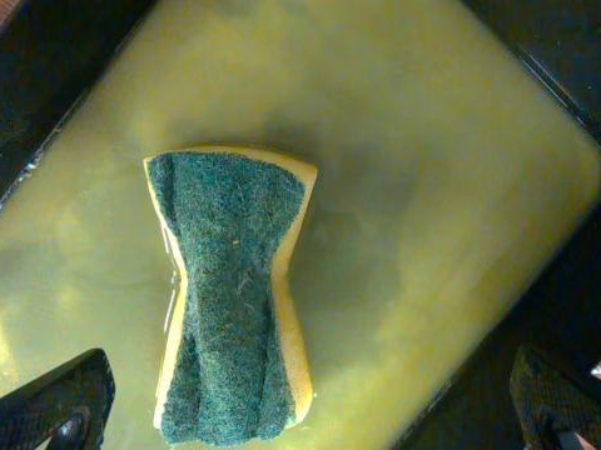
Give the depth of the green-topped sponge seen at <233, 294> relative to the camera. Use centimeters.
About 12.3 cm

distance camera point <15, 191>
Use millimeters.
About 137 mm

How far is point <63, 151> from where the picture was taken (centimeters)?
About 13.7 cm

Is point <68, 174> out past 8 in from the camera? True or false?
False

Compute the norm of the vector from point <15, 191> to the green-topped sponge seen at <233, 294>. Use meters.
About 0.082 m

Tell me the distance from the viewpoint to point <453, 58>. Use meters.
About 0.146 m

